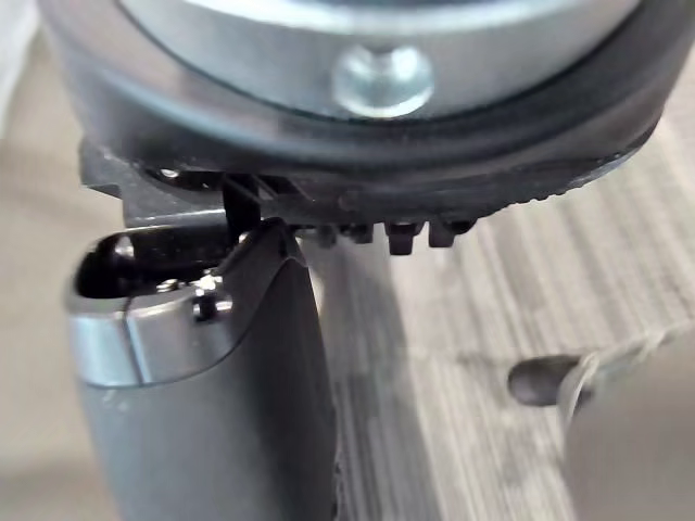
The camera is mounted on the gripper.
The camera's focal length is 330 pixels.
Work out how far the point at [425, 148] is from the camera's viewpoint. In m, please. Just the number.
0.044
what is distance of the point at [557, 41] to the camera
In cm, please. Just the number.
3.9
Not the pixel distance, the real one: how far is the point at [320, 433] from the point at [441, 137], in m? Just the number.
0.060
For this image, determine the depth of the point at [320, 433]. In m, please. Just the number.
0.067
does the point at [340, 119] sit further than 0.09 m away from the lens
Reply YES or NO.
NO
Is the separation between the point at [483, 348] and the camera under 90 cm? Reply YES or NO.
YES
